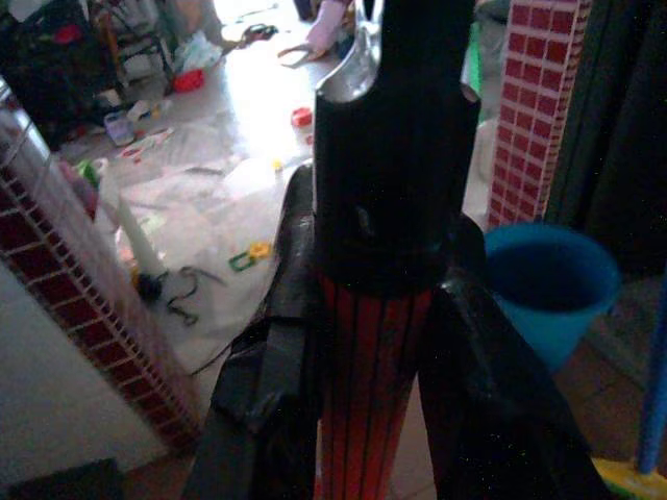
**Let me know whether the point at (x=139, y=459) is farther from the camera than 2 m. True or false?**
false

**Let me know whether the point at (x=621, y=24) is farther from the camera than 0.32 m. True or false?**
true

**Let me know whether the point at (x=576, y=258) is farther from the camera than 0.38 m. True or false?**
true

